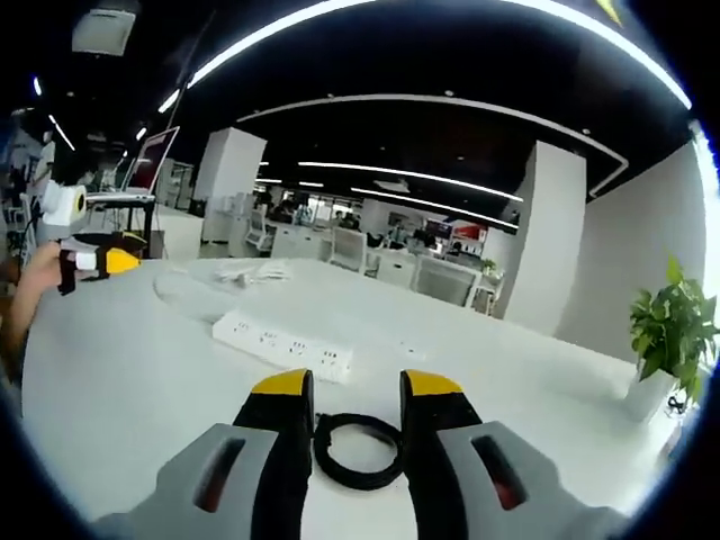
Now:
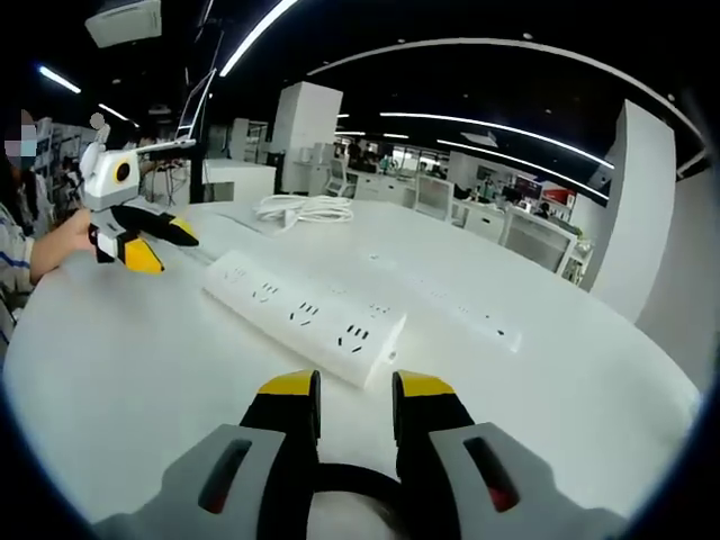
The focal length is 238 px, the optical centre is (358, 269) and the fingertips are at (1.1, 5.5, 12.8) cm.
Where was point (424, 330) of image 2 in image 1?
[364, 358]
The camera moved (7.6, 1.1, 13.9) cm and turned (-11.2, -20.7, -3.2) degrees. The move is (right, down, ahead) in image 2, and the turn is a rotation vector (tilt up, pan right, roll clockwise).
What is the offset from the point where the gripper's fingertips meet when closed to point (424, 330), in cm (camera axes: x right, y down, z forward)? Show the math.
Same point in image 1: (364, 358)
Lens distortion: too large to triangulate
Depth ~ 24.5 cm
Right of the camera ~ 7.2 cm
Down from the camera ~ 6.6 cm
From the fingertips = (right, down, depth) - fingertips = (7.2, 6.6, 24.5) - (1.1, 5.5, 12.8) = (6.1, 1.1, 11.7) cm
Between the fingers? no
